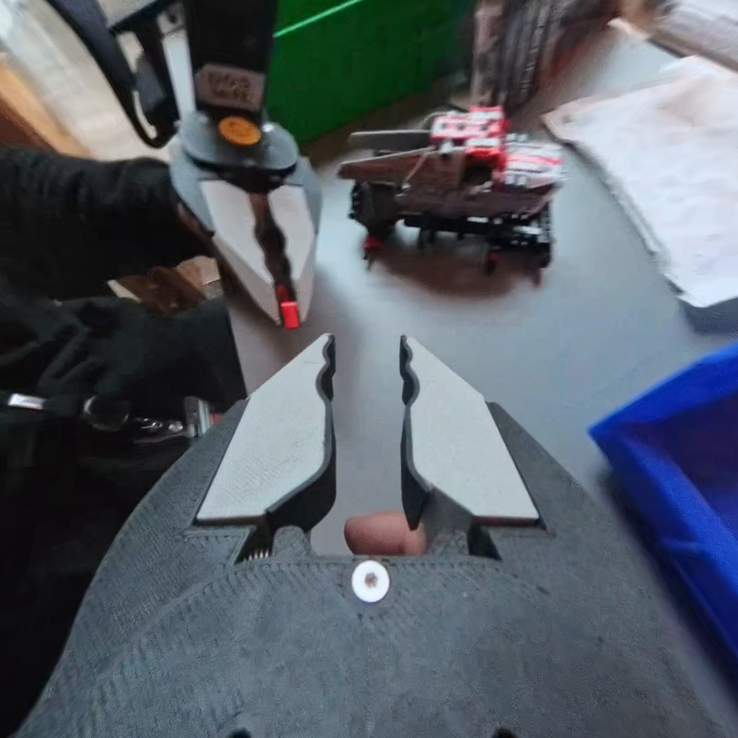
Estimate the camera's range to pixel (70,321).

roughly 26.7 centimeters

Tell me the distance from the camera to pixel (216,388).

roughly 36.0 centimeters

Could you check which is nearer to the camera, pixel (539,77) or pixel (193,189)?

pixel (193,189)

Which of pixel (2,112) and pixel (165,358) is at the front, depth-wise?

pixel (165,358)

What's the range from the camera to pixel (374,339)?

roughly 26.7 centimeters

Tell me the distance between pixel (2,112) and pixel (374,339).

roughly 97.5 centimeters

